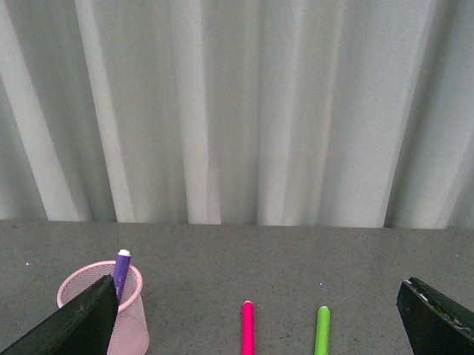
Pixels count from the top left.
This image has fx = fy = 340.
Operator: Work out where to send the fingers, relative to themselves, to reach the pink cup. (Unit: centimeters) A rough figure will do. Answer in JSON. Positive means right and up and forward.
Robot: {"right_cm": -11, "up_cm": -24, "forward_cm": 17}
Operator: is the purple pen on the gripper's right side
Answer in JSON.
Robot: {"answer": false}
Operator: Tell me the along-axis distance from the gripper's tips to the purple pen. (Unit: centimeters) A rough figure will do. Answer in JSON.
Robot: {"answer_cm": 15}
